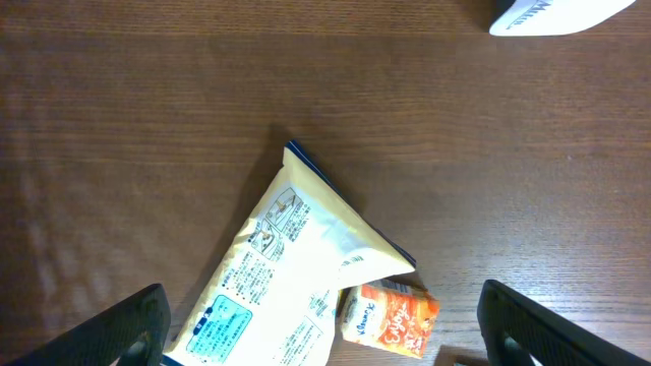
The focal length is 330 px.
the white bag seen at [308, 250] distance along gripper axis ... 0.122 meters
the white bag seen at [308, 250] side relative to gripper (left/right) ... left
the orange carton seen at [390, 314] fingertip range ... 0.205 meters
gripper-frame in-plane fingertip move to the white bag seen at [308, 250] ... left by 0.012 meters, down by 0.076 meters
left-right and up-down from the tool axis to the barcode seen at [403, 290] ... right by 0.067 meters, down by 0.136 meters
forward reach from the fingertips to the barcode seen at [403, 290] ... 0.145 meters
